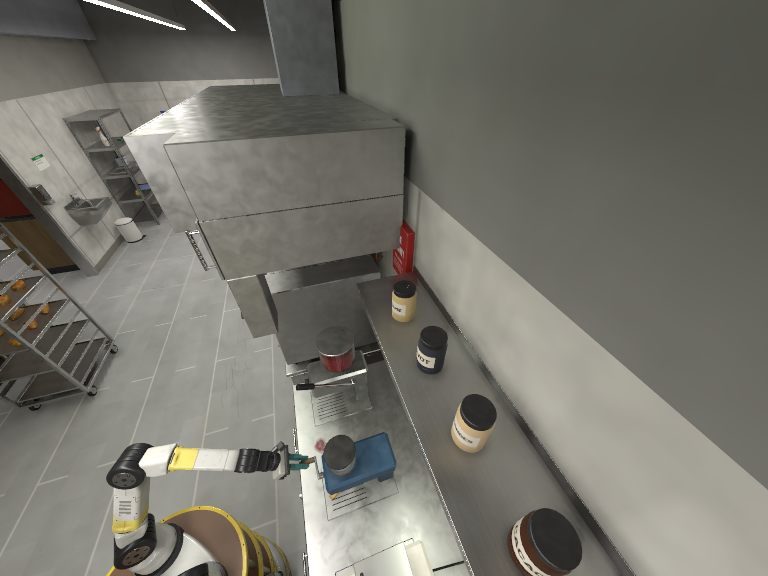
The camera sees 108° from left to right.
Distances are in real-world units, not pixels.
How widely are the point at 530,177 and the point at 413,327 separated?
0.64m

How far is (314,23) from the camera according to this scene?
156.9 centimetres

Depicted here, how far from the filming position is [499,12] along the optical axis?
555 mm

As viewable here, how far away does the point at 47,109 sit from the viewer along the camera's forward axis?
3908 millimetres

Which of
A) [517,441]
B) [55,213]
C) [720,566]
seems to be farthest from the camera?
[55,213]

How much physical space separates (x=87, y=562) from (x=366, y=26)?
3.51m

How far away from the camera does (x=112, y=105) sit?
5.49 metres

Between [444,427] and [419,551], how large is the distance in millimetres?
564

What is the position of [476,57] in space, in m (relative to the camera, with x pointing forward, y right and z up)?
(0.641, 0.212, 0.528)

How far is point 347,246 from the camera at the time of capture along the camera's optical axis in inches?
48.41

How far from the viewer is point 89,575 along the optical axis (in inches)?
69.18

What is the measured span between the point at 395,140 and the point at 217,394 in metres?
2.81

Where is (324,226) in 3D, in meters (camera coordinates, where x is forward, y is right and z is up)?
(1.138, -0.242, 0.250)

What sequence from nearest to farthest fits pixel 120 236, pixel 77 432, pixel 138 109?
pixel 77 432 → pixel 120 236 → pixel 138 109

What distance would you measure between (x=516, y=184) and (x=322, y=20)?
1722 millimetres

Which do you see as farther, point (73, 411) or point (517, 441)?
point (73, 411)

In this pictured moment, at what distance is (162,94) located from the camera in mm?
5773

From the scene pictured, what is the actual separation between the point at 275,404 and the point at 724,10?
9.904ft

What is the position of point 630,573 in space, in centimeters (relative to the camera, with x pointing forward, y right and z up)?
(52.9, 46.6, -54.0)

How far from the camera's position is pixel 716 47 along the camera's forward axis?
299 mm

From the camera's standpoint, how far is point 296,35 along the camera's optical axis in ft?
5.17

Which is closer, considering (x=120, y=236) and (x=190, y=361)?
(x=190, y=361)
